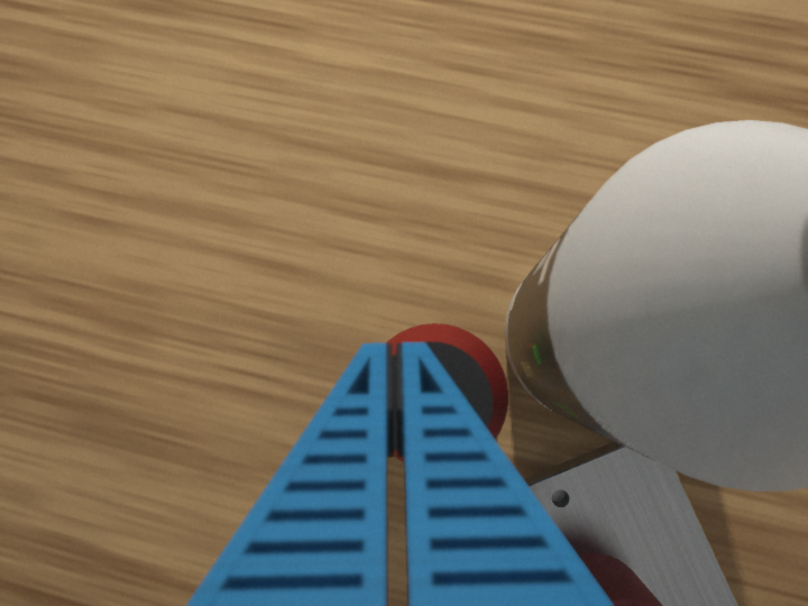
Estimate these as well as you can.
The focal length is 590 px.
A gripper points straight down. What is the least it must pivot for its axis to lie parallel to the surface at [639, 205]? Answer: 30 deg.
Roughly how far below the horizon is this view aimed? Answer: 83 deg.
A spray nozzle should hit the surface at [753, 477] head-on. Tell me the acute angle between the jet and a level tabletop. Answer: 30 deg.
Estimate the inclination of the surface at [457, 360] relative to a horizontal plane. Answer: 0 deg.
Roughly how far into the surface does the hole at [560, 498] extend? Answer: 0.9 cm.
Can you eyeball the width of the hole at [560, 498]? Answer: 0.6 cm.
